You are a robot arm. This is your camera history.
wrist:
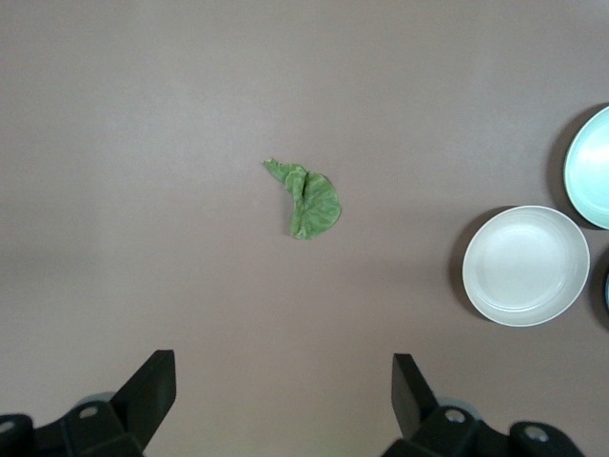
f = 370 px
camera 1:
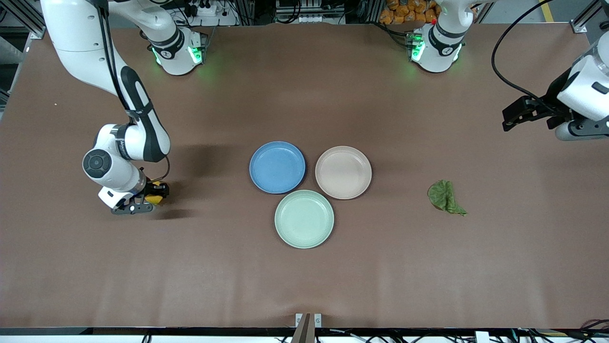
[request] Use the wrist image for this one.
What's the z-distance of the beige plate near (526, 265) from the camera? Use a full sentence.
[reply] From where the picture was taken, the beige plate near (526, 265) is about 597 millimetres away.
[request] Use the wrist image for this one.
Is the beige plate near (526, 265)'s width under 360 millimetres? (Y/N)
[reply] Y
